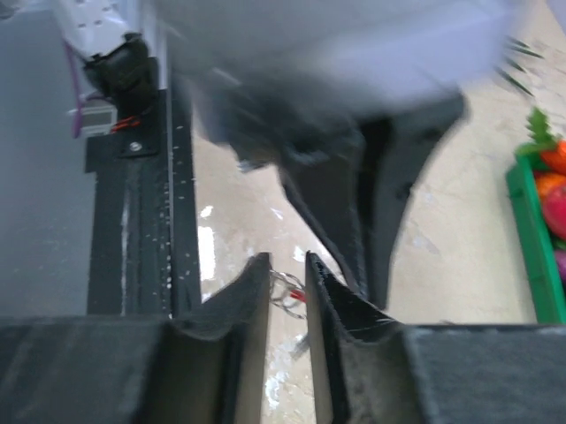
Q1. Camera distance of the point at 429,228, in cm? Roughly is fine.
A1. About 51 centimeters

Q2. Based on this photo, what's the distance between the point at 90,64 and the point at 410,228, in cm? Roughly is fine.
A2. About 48 centimeters

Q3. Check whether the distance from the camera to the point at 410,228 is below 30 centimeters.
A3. No

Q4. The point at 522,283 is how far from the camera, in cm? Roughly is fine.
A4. About 48 centimeters

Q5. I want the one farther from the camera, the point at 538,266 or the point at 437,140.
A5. The point at 538,266

